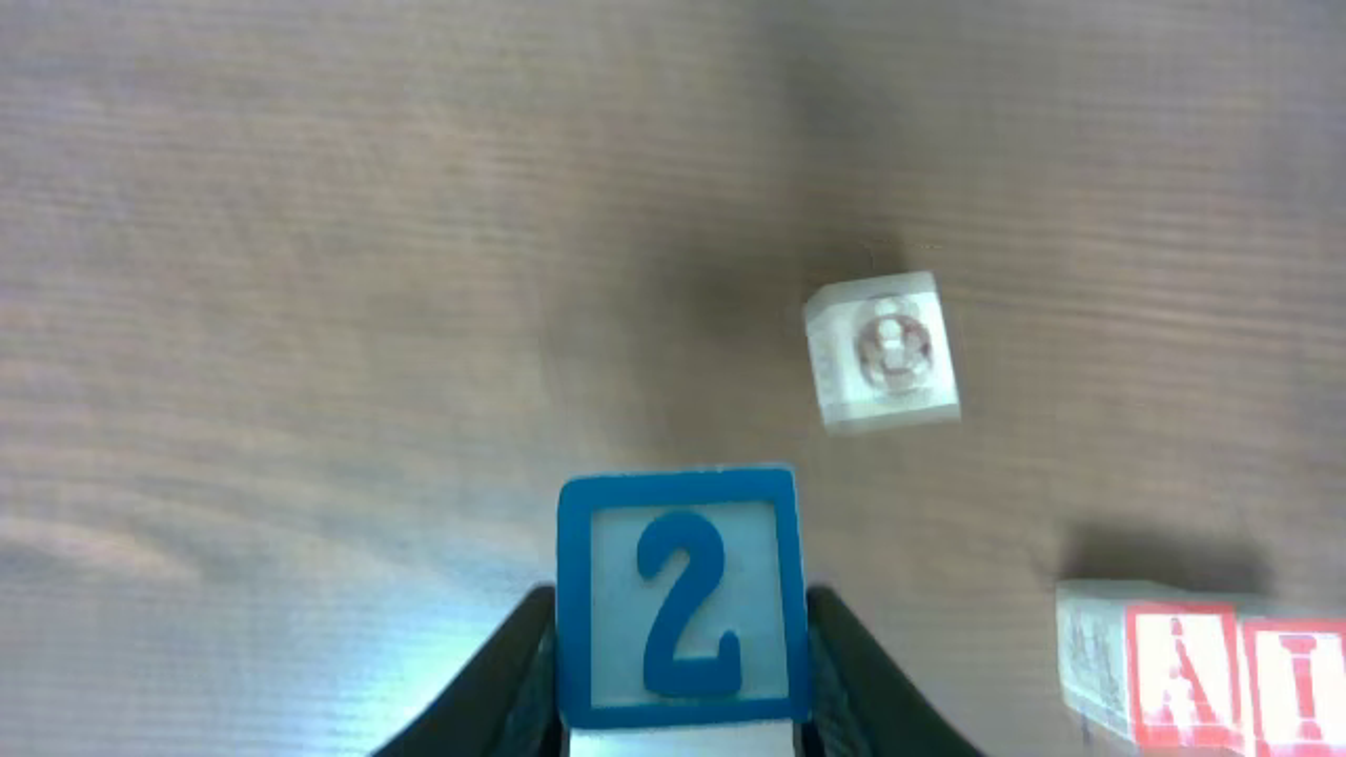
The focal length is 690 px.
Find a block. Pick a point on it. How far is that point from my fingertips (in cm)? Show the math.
Where the fingertips would meet: pixel (671, 621), depth ~ 9.5 cm
Block: pixel (680, 566), depth ~ 8.1 cm
Ahead = object depth - fingertip depth = 8.1 - 9.5 = -1.4 cm
Right of the fingertips ~ 0.1 cm
Down from the fingertips ~ -1.2 cm
Straight-line distance = sqrt(ahead**2 + right**2 + down**2) = sqrt((-1.4)**2 + 0.1**2 + (-1.2)**2) = 1.8 cm
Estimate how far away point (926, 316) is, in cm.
17.8
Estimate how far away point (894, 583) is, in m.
0.199
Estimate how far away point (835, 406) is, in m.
0.184
